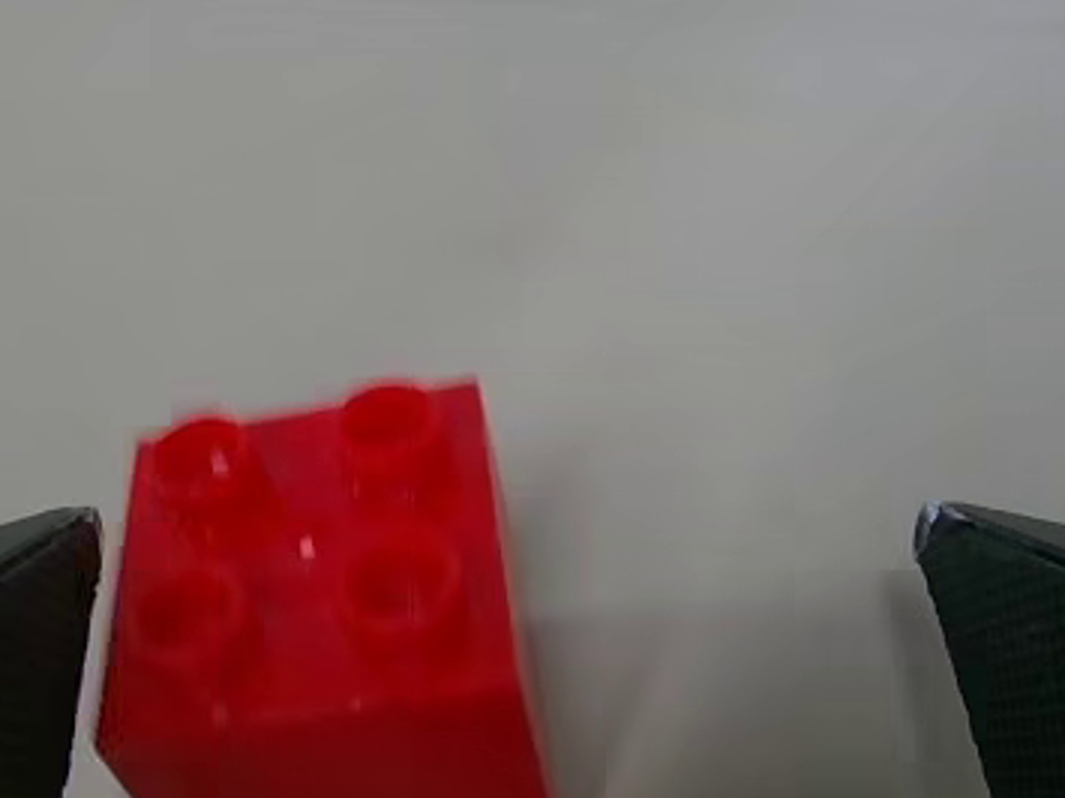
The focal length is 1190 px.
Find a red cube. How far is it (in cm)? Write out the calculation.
Pixel: (337, 652)
Endpoints: (99, 707), (518, 632)
Size in the image = sqrt((518 - 99)**2 + (707 - 632)**2) = 426 px
Physical size ~ 3.1 cm
Depth = focal length * physical size / size in the image = 1190 * 3.1 / 426 = 8.7 cm
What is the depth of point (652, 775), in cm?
10.7
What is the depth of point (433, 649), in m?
0.083
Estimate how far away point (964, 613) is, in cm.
9.1
